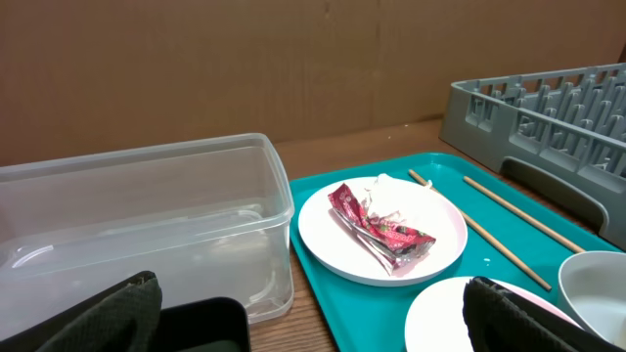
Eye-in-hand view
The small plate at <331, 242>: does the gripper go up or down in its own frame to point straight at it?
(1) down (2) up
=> 1
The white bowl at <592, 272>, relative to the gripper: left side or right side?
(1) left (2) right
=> 2
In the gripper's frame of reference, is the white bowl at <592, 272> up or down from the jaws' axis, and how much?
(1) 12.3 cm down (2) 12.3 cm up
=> 1
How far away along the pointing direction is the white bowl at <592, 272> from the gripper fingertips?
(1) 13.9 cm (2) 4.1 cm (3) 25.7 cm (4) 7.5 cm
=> 1
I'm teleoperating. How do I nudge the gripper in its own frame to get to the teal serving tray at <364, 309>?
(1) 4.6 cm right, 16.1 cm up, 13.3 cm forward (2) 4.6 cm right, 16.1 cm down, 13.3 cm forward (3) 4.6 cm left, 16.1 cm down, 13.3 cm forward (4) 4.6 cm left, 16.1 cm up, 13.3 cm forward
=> 2
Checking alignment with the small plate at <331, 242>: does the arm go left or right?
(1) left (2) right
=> 2
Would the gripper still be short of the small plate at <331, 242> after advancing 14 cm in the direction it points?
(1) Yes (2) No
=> 1
